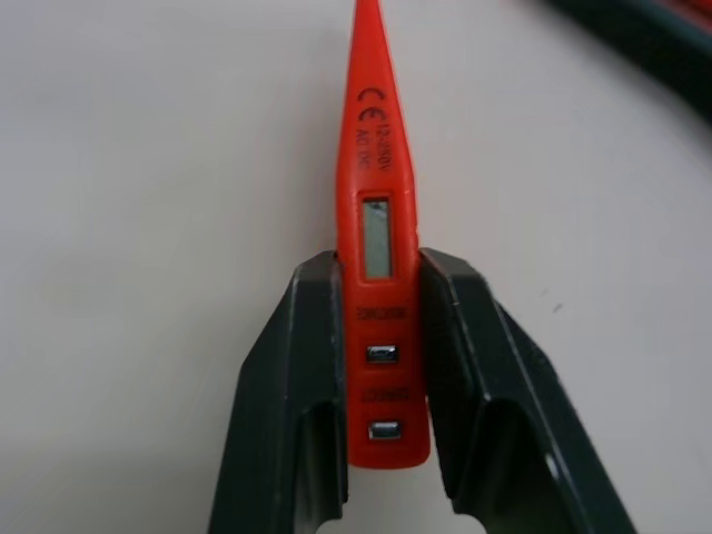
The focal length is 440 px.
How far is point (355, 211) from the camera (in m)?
0.088
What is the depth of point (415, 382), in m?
0.081
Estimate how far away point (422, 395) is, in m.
0.081
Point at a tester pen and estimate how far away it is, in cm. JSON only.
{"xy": [378, 167], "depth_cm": 8.9}
